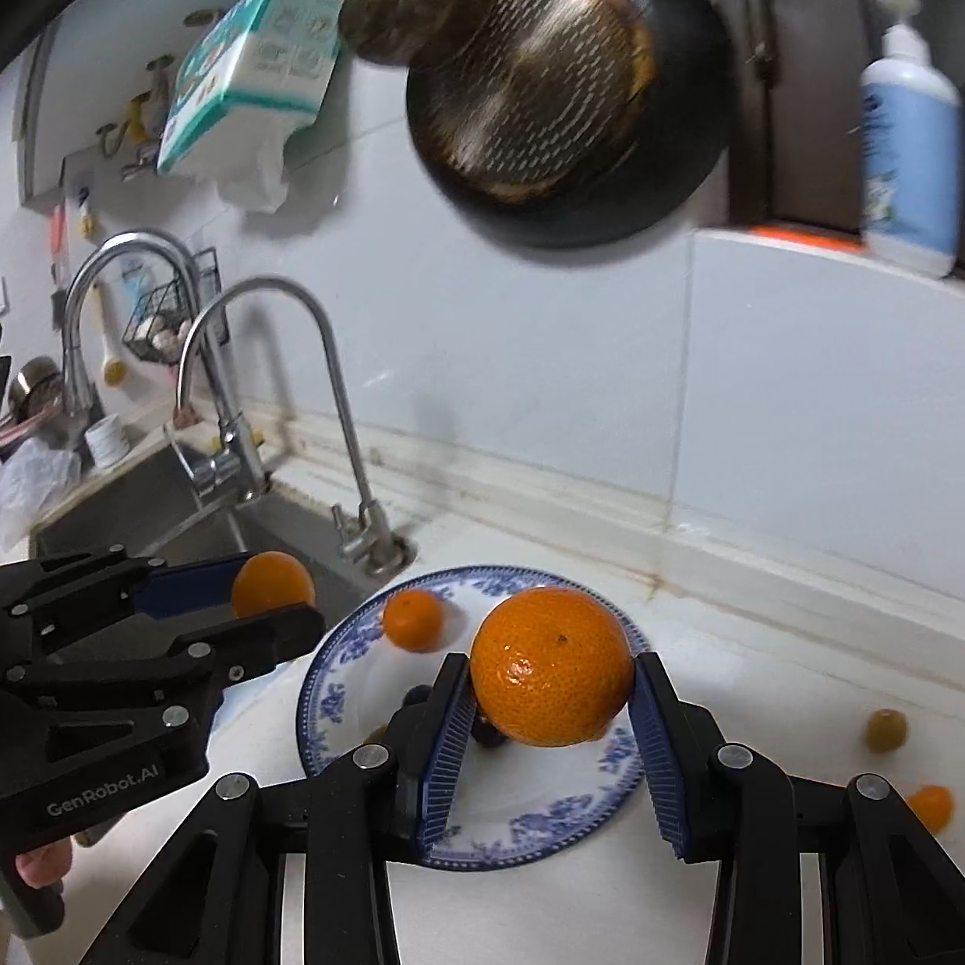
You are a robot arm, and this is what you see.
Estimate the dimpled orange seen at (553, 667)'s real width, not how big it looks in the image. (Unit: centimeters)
Approximately 3.7 centimeters.

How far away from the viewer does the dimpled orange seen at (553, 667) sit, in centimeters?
Approximately 9.9 centimeters.

